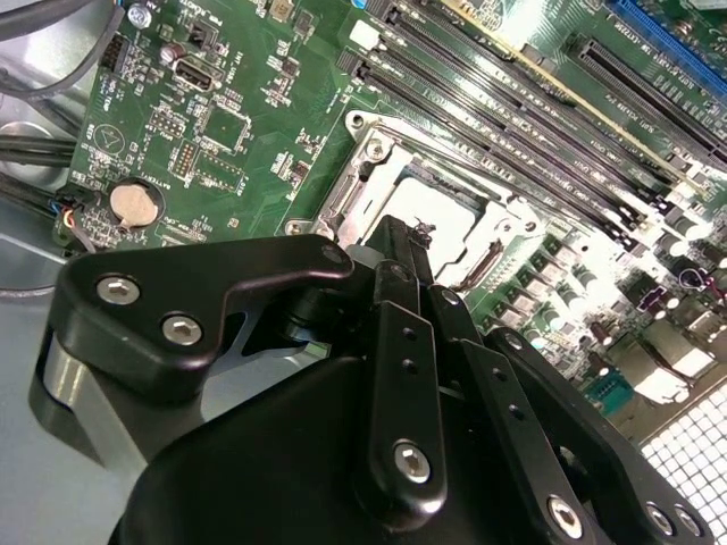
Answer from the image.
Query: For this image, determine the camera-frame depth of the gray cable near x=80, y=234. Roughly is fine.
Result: Roughly 0.19 m from the viewpoint.
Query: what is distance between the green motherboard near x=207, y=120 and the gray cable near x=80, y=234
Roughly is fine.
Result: 0.07 m
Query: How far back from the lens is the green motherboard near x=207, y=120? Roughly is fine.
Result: About 0.18 m.
